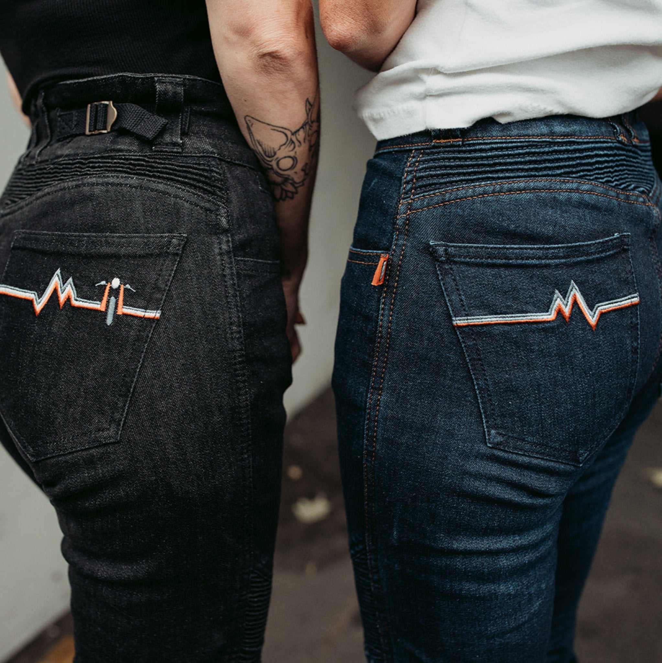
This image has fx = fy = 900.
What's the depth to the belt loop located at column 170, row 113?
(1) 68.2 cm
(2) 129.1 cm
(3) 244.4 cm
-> 1
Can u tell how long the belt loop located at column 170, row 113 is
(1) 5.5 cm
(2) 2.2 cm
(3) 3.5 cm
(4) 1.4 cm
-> 1
